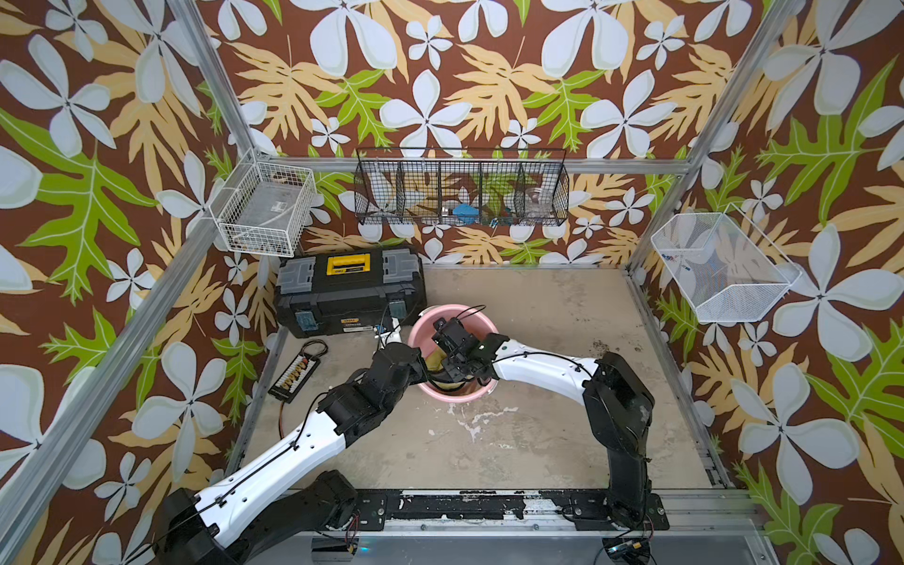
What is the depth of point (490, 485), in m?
0.800
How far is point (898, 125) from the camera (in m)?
0.511
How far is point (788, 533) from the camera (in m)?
0.675
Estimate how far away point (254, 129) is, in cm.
88.9
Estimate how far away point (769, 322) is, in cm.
72.0
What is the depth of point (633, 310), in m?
1.134
